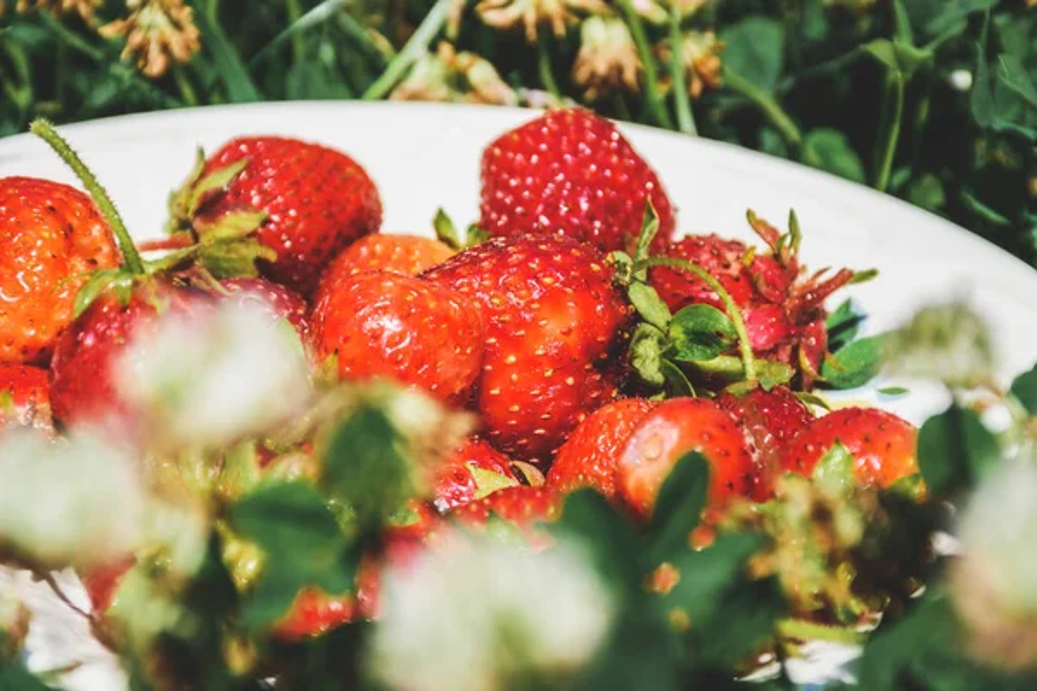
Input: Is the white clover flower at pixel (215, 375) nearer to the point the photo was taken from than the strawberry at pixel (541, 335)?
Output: Yes.
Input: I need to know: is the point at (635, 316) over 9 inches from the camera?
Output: Yes.
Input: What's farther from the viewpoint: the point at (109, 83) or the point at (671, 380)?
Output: point at (109, 83)
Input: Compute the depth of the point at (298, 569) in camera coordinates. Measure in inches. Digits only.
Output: 7.2
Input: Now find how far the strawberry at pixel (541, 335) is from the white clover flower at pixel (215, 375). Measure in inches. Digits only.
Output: 5.0
